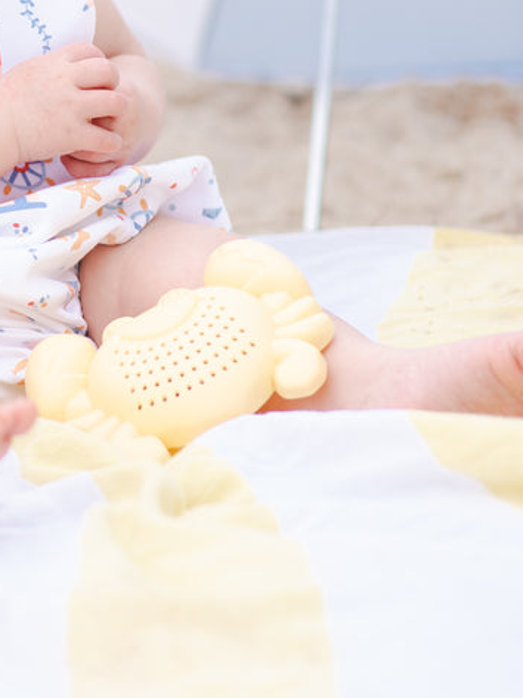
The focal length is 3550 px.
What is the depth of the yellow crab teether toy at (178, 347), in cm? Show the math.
Endpoints: (39, 417), (304, 276)
Physical size ≈ 13.0 cm
Size in pixels = √((304 - 39)² + (417 - 276)²) = 300 px
Depth = focal length · physical size / size in pixels = 3550 · 13.0 / 300 = 153.8 cm
